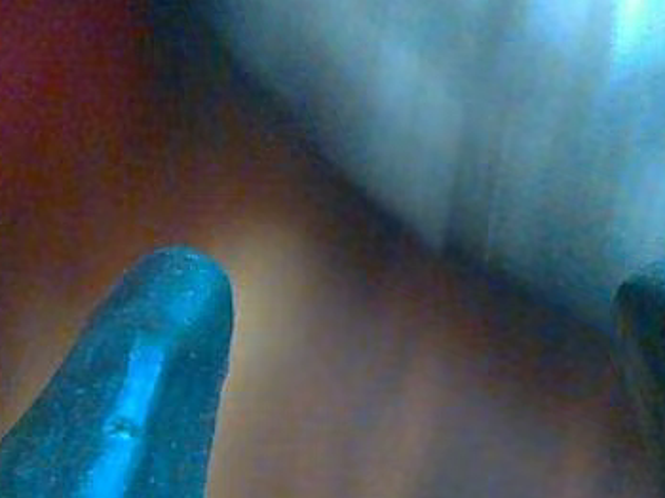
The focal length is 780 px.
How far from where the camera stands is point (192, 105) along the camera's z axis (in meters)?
0.825

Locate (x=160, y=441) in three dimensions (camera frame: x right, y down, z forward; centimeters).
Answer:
(-1.5, 1.7, 6.6)

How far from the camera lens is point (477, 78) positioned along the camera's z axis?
0.474 metres

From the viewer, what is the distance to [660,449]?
0.089 m

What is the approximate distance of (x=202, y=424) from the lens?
81 millimetres

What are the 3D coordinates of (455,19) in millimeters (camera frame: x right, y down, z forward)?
(72, -134, 450)

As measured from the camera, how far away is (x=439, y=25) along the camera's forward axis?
460 millimetres

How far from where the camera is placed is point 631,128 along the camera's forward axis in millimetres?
433

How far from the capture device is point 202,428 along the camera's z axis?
8.1 centimetres

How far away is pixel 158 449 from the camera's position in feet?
0.217

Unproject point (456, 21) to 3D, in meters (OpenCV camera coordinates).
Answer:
(0.073, -0.133, 0.451)

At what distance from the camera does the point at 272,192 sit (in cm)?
82.8
